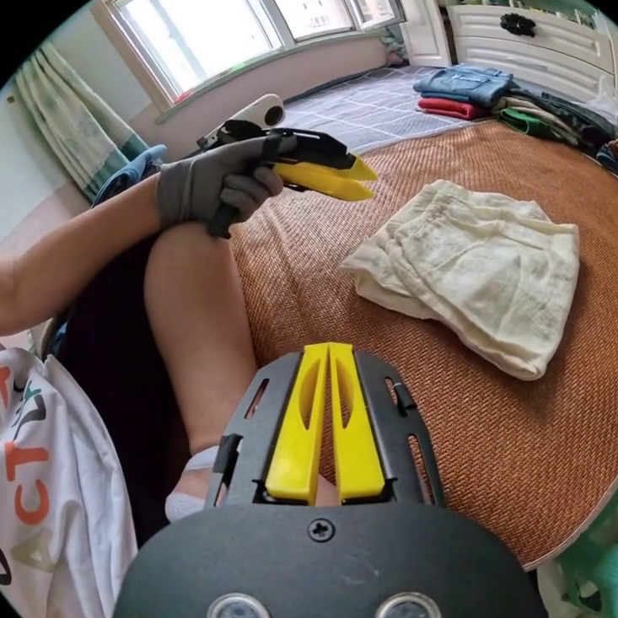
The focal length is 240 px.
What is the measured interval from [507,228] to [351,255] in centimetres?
21.0

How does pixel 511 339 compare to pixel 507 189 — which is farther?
pixel 507 189

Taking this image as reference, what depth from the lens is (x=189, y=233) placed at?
268mm

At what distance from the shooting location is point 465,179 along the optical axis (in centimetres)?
32.1

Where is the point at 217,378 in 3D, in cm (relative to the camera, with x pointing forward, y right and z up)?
(20.9, -8.8, -6.3)

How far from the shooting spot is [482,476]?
0.113 m

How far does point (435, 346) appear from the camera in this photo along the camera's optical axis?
0.625 ft

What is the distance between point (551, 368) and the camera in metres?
0.135

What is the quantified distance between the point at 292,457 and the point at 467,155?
58.1cm

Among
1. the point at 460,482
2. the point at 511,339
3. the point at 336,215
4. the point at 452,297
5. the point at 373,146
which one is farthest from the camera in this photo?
the point at 373,146

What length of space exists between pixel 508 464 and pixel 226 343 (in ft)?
0.918

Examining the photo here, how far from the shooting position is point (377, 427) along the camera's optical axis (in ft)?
0.224

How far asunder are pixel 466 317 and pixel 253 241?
0.339 metres

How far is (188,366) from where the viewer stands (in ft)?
0.720

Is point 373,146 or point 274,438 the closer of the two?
point 274,438

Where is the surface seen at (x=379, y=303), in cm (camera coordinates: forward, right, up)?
(23.2, 7.1, 0.7)

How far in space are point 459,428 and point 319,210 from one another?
1.212ft

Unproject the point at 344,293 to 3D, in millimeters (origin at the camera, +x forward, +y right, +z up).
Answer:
(262, 39, 17)

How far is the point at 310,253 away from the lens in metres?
0.326

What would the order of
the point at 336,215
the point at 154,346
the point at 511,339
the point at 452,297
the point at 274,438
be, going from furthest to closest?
1. the point at 336,215
2. the point at 154,346
3. the point at 452,297
4. the point at 511,339
5. the point at 274,438

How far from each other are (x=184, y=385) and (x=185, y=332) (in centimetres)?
5.5

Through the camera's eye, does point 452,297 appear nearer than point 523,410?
No

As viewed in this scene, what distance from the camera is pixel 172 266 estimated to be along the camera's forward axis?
0.252 meters
